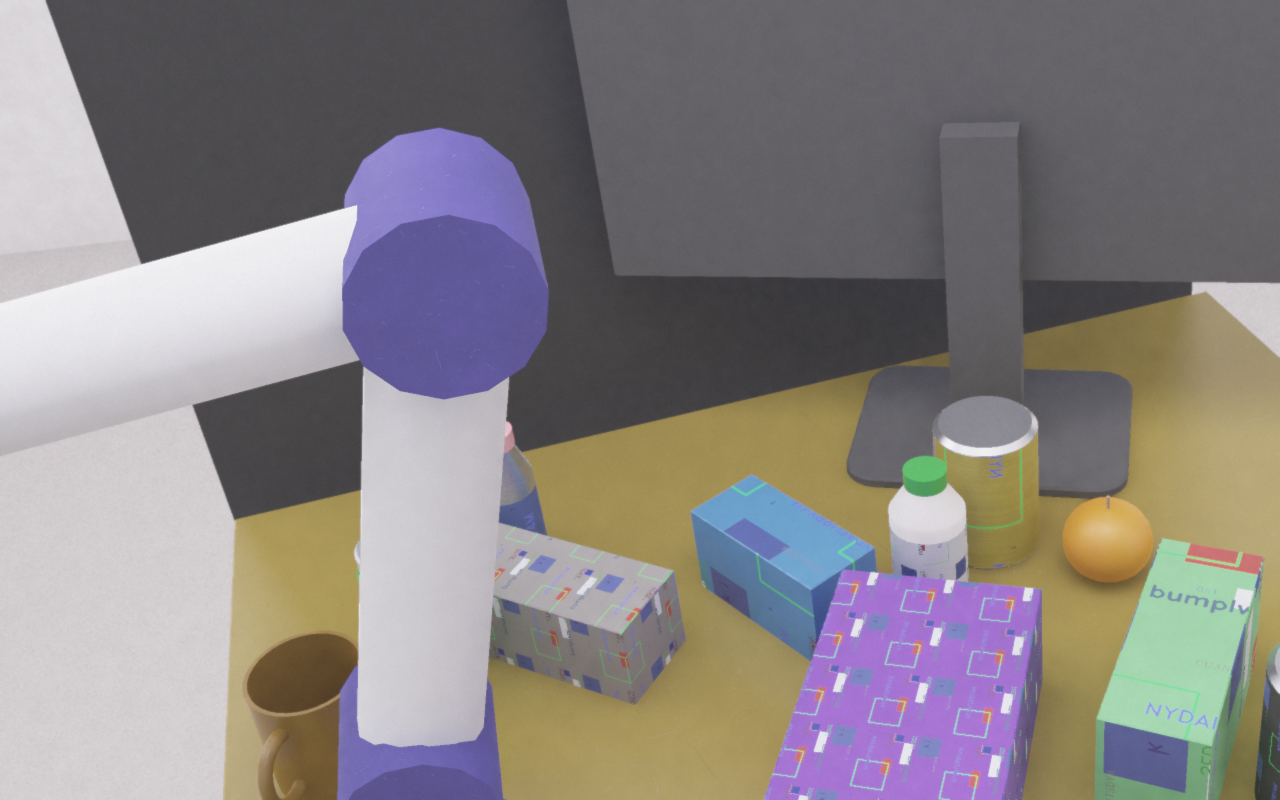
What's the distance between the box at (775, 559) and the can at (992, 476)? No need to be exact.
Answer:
Approx. 165 millimetres
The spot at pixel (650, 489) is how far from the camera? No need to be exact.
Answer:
Approx. 1288 millimetres
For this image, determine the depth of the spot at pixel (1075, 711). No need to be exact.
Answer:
Approx. 1014 millimetres
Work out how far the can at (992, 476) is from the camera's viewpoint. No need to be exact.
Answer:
Approx. 1091 millimetres
